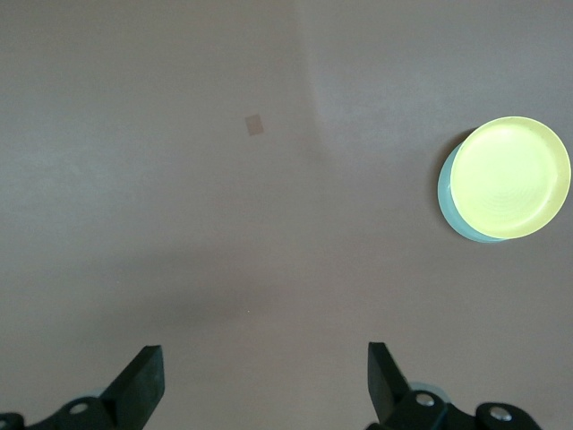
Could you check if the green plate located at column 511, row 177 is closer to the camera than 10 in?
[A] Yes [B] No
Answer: B
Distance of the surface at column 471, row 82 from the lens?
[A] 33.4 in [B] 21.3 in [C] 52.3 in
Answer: B
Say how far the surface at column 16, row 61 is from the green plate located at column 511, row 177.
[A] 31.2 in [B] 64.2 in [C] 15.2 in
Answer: A
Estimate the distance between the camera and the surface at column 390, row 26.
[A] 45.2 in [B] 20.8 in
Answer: B
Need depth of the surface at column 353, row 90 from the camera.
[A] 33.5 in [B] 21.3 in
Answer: B
